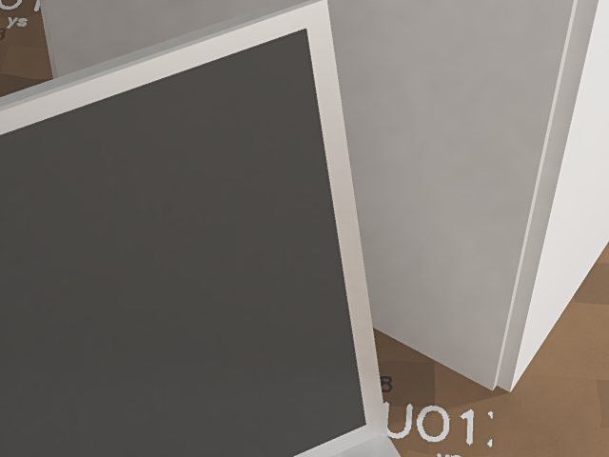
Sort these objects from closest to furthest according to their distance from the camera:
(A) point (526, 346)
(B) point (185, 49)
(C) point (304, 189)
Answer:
(B) point (185, 49), (C) point (304, 189), (A) point (526, 346)

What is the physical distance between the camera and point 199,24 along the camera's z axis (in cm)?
59.1

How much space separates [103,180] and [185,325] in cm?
7.3

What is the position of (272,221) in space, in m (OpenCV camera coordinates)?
(-0.012, -0.003, 0.548)

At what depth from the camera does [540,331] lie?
0.653 metres

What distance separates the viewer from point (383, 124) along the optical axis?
569 millimetres

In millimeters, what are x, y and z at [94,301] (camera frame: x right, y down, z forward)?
(-74, 26, 531)

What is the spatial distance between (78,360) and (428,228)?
15.1 centimetres

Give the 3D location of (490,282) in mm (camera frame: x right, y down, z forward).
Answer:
(74, 21, 601)

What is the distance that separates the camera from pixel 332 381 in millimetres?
601

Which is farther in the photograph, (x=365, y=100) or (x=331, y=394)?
(x=331, y=394)

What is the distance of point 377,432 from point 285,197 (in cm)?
13.2

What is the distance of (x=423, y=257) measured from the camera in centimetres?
61.5

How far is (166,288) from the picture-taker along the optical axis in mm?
542

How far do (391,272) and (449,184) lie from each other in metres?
0.076

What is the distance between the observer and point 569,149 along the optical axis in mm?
533

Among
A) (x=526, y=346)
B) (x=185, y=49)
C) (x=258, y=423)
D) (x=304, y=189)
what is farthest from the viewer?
(x=526, y=346)

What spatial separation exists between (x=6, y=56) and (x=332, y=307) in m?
0.280

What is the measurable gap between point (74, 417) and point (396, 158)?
156mm

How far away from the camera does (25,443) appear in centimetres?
54.9

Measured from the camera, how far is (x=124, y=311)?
21.23 inches

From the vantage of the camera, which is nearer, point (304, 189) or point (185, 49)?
point (185, 49)

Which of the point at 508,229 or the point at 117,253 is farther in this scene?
the point at 508,229
